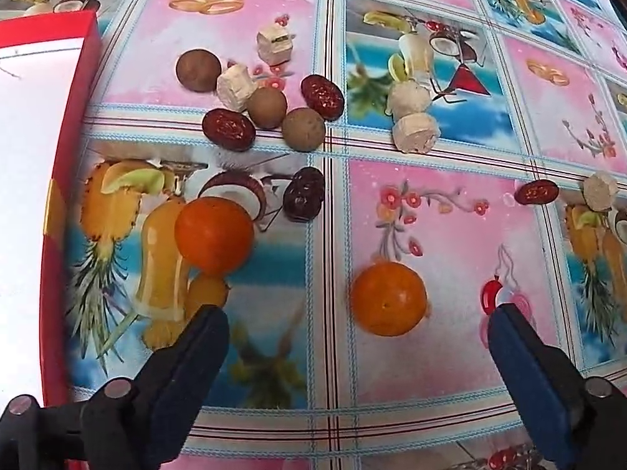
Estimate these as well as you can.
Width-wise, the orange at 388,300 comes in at 0.033 m.
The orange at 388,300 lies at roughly 0.155 m from the camera.
